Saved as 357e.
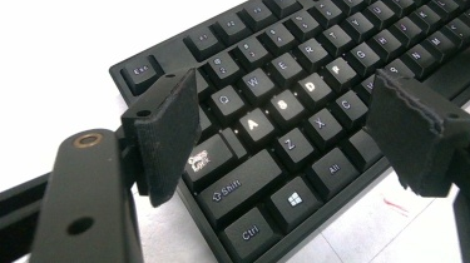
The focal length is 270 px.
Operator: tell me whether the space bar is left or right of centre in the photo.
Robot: Right
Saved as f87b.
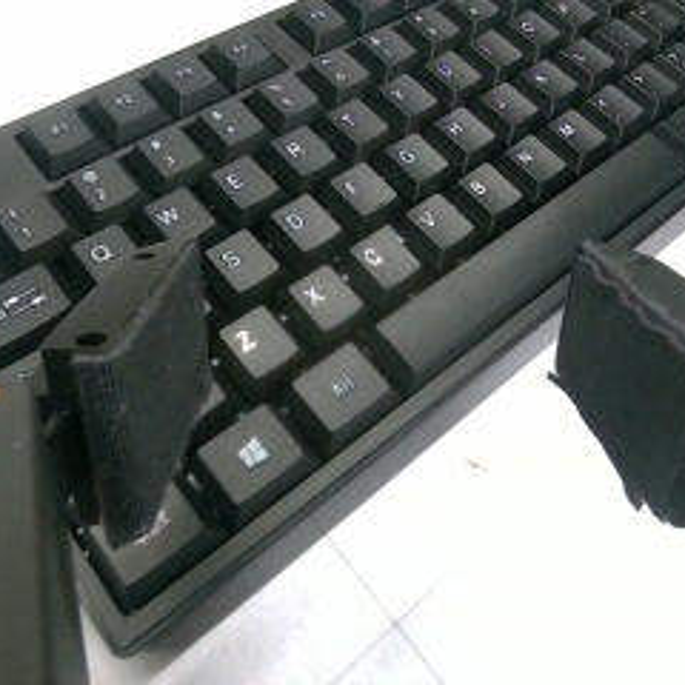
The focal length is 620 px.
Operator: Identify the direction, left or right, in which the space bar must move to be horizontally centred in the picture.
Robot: Left
